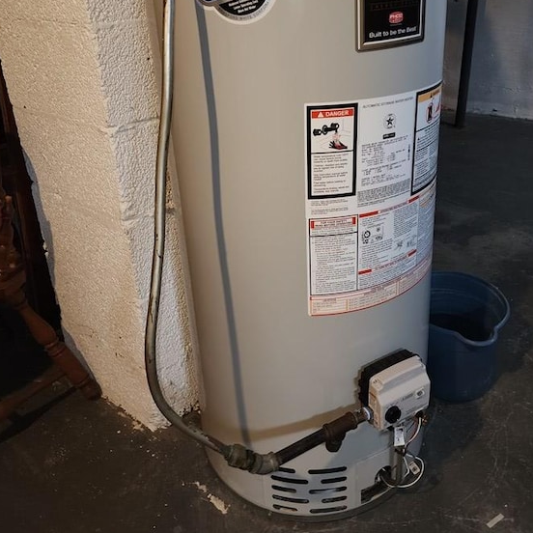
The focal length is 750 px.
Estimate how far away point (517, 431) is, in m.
1.652
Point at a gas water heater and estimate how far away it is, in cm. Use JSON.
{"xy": [308, 157], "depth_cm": 118.6}
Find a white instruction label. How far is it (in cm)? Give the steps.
Location: (369, 198)
Endpoints: (351, 310), (388, 96)
Apparent size = sqrt((388 - 351)**2 + (310 - 96)**2) = 217 px
True size ~ 36.0 cm
Depth = focal length * true size / apparent size = 750 * 36.0 / 217 = 124.4 cm
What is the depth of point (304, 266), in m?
1.254
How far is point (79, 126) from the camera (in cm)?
144.7
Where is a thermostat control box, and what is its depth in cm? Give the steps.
Location: (395, 388)
Endpoints: (377, 428), (411, 352)
Apparent size = sqrt((411 - 377)**2 + (428 - 352)**2) = 83 px
True size ~ 14.7 cm
Depth = focal length * true size / apparent size = 750 * 14.7 / 83 = 132.8 cm
